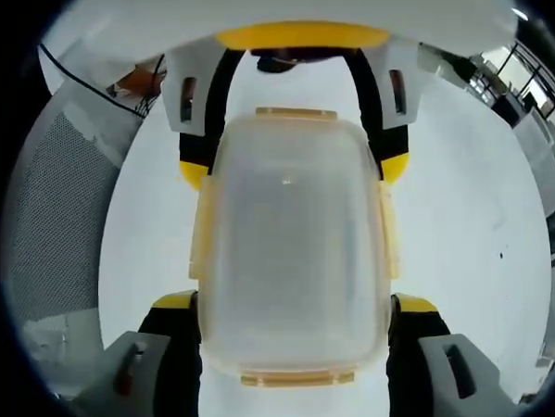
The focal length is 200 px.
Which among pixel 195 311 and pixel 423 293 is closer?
pixel 195 311

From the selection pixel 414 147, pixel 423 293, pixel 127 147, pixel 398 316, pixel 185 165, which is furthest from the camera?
pixel 127 147

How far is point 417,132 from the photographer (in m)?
0.220

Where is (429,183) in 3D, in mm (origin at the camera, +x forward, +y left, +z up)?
(190, -188, 32)

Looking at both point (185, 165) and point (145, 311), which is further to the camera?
point (145, 311)

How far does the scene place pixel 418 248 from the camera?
0.163m

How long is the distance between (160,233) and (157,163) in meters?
0.090

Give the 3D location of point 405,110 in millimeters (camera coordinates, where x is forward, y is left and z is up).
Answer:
(73, -62, 49)

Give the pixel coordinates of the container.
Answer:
[293, 244]

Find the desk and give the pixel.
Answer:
(470, 216)

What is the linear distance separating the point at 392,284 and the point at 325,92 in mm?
261

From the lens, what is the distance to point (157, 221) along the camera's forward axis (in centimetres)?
18.0

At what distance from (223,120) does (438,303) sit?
25.6cm

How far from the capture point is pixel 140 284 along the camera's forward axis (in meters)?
0.157

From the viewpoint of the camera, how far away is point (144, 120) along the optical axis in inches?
9.55

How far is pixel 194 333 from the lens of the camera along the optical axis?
3.18 inches

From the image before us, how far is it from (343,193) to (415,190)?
0.092 m

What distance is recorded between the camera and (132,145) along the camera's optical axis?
22.2 cm

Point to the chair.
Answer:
(56, 216)

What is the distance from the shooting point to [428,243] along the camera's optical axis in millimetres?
164
